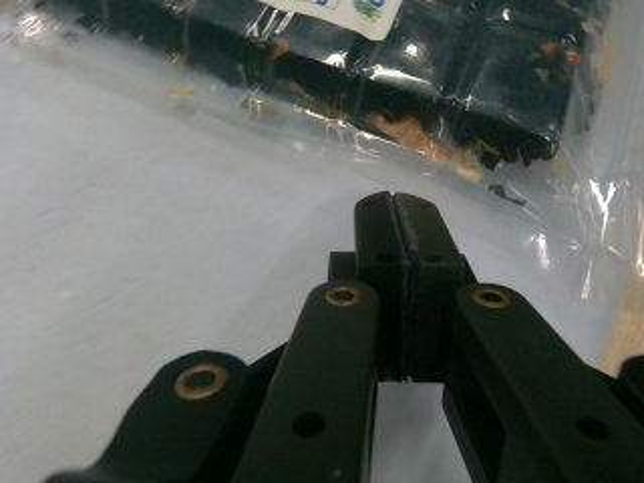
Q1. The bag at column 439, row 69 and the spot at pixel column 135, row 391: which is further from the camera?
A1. bag at column 439, row 69

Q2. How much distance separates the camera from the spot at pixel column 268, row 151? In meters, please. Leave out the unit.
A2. 0.132

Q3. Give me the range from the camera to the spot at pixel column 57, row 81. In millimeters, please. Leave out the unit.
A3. 139

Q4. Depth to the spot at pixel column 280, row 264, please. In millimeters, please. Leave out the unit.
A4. 116

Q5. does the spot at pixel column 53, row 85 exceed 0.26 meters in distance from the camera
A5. no

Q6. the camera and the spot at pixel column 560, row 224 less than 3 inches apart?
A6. no

